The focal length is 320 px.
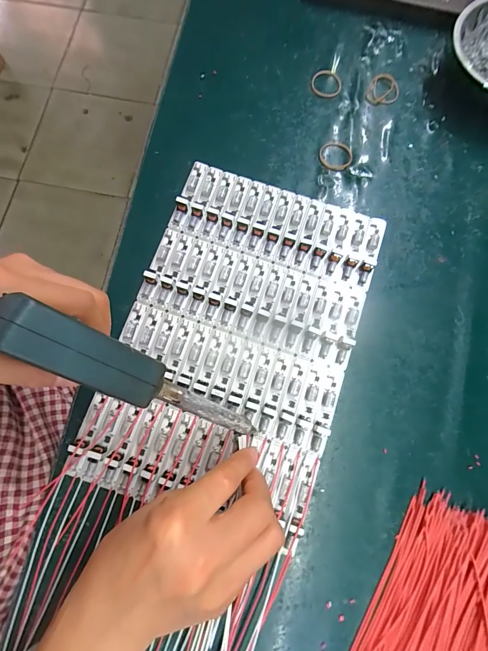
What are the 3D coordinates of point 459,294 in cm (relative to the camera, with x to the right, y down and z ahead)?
(19.4, -2.8, 28.5)

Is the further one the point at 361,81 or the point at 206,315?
the point at 361,81

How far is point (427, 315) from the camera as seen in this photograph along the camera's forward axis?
0.281 meters

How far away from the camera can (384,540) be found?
24.8 centimetres

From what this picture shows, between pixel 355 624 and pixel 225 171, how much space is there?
39.4 centimetres

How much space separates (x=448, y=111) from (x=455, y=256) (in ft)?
0.515

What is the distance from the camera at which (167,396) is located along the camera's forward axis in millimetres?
189

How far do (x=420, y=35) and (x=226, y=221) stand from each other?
0.307 metres

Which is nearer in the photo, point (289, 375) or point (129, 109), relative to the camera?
point (289, 375)

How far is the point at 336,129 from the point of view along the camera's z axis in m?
0.315

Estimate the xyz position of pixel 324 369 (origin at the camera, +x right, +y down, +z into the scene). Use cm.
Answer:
(6.9, 3.8, 27.1)

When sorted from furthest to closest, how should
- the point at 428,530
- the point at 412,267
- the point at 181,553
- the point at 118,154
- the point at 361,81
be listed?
the point at 118,154, the point at 361,81, the point at 412,267, the point at 428,530, the point at 181,553

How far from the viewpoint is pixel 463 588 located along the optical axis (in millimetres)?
228

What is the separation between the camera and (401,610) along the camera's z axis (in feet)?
0.765

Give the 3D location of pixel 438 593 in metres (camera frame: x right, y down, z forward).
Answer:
(0.142, 0.195, 0.230)

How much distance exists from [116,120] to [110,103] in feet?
0.291

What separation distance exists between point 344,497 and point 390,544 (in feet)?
0.155

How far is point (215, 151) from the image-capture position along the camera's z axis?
1.019ft

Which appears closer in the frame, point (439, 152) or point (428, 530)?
point (428, 530)

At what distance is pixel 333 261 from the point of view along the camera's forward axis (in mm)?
286

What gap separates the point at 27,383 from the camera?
0.636 feet

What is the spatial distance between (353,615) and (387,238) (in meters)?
0.309

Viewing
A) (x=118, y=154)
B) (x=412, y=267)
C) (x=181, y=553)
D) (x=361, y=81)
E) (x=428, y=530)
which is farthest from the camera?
(x=118, y=154)
